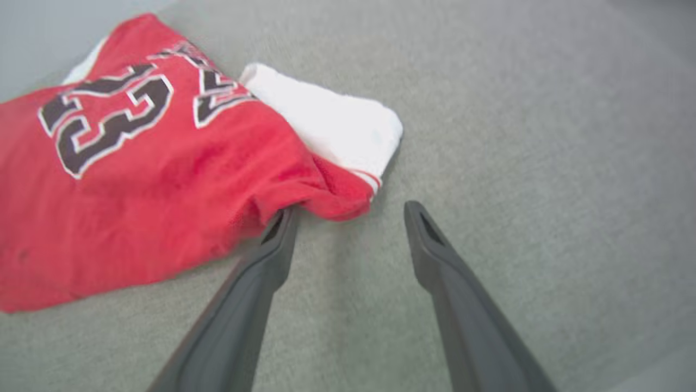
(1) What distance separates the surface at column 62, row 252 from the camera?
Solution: Roughly 15 centimetres
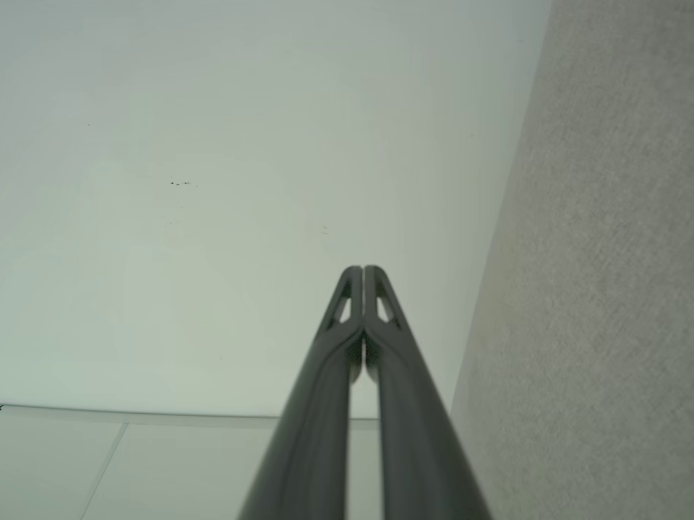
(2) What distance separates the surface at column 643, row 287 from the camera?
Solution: Roughly 17 centimetres
